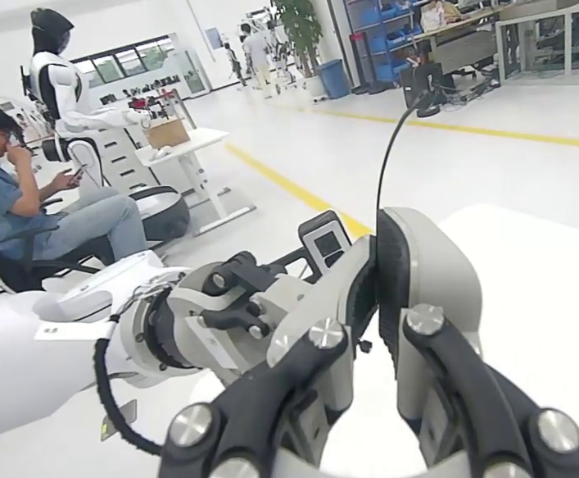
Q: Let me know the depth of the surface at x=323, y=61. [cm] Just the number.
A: 532.2
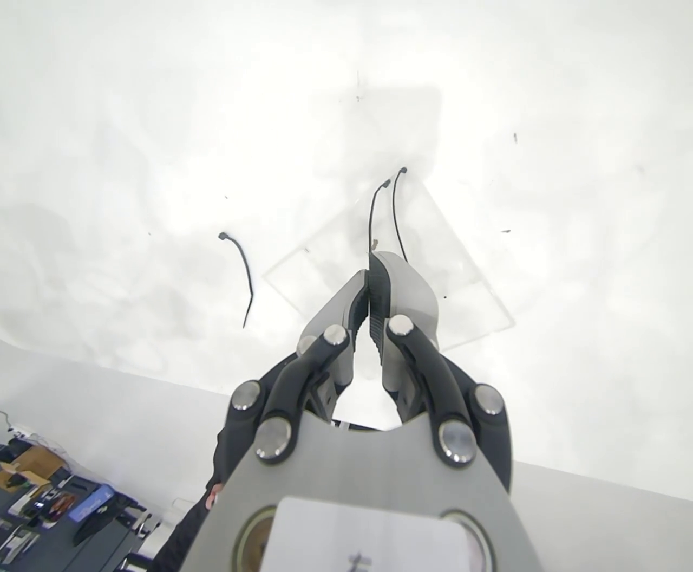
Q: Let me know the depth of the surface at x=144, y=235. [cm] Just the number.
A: 18.2
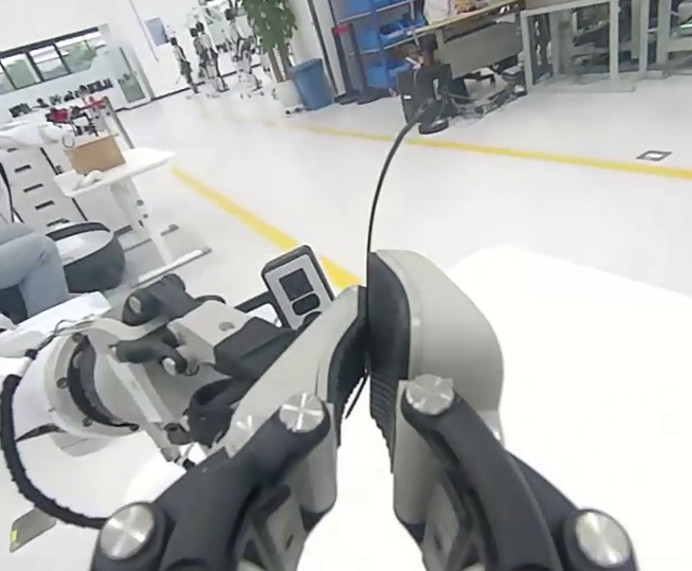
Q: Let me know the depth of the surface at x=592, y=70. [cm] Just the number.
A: 372.8
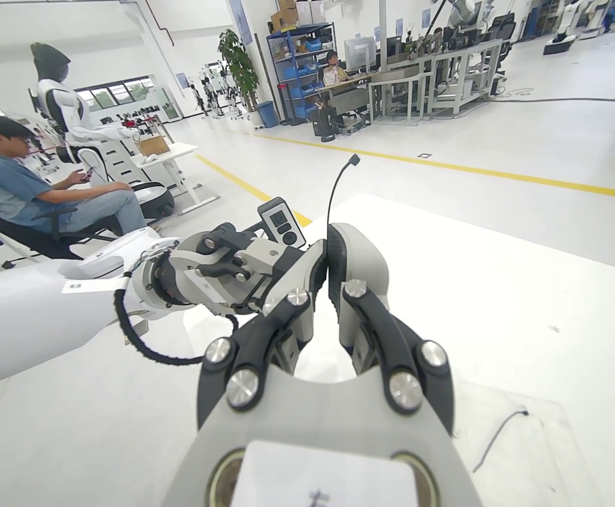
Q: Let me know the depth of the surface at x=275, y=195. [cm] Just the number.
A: 239.0
